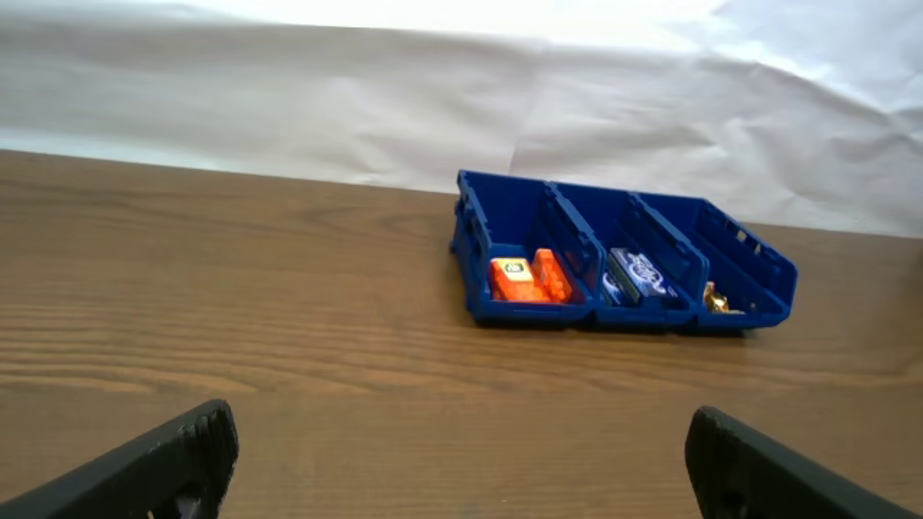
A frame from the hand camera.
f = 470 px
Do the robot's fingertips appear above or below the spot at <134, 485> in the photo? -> The robot's fingertips appear above the spot at <134, 485> in the photo.
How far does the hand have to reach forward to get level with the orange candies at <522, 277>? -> I'd say 303 mm.
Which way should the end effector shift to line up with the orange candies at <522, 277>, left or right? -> right
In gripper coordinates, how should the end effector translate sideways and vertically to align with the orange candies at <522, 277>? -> Move 44 mm to the right and 128 mm down.
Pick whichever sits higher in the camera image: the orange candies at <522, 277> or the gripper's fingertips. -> The orange candies at <522, 277> is higher in the camera image.
